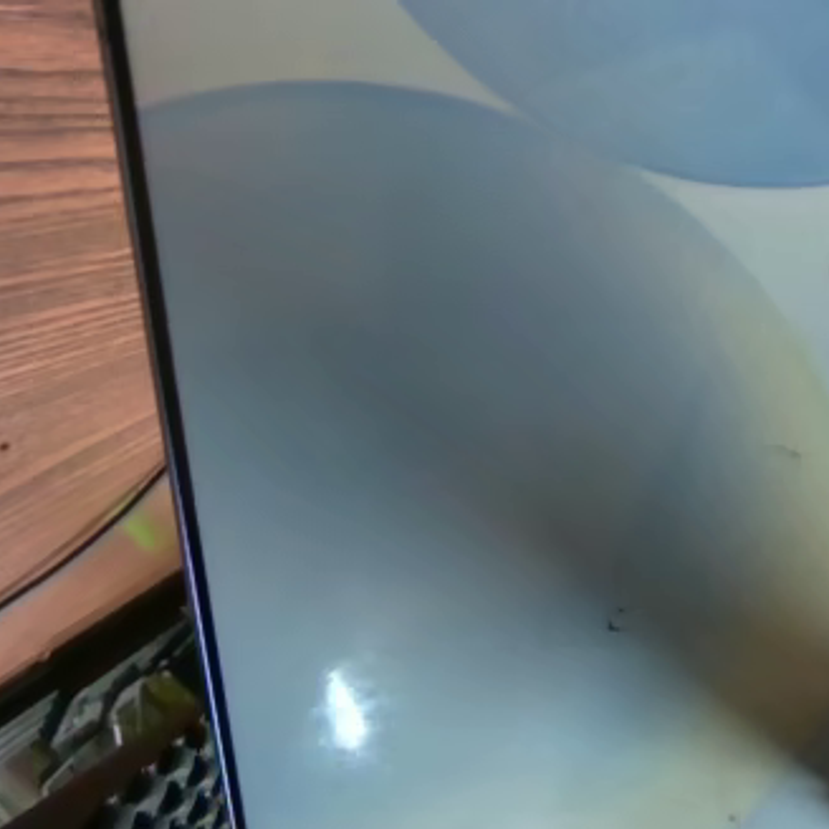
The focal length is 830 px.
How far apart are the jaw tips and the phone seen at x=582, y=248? Approximately 2.3 in.
